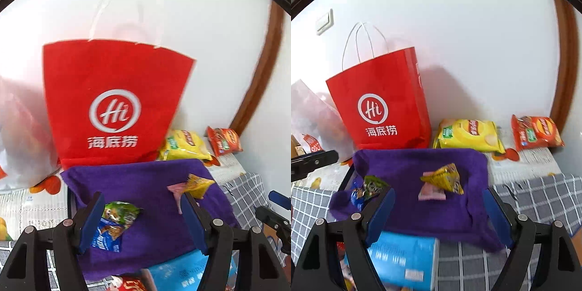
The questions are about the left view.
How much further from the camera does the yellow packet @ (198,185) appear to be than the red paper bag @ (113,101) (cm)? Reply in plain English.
By about 5.5 cm.
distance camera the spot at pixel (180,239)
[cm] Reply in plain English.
Approximately 22.9 cm.
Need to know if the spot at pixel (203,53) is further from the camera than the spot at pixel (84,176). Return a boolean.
True
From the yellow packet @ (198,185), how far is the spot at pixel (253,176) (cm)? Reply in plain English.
Close to 36.9 cm.
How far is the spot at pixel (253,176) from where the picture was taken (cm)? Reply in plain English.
Maybe 44.1 cm.
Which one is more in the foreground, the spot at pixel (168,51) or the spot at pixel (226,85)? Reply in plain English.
The spot at pixel (168,51), by the look of it.
